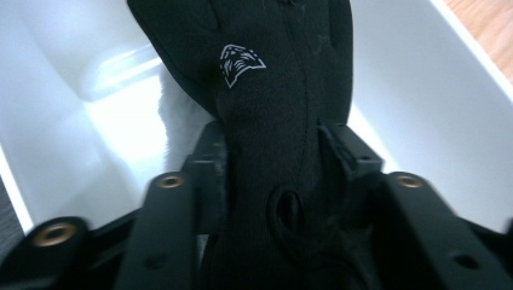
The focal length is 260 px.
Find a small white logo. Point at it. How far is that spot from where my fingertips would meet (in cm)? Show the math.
Where the fingertips would meet: pixel (268, 133), depth ≈ 10.8 cm
Small white logo: pixel (240, 62), depth ≈ 10.0 cm
Ahead = object depth - fingertip depth = 10.0 - 10.8 = -0.8 cm
Right of the fingertips ≈ -1.1 cm
Down from the fingertips ≈ -2.7 cm
Distance = sqrt(ahead^2 + right^2 + down^2) = sqrt((-0.8)^2 + (-1.1)^2 + (-2.7)^2) = 3.0 cm
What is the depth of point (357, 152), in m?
0.083
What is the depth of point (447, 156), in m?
0.207
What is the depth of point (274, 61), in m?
0.100
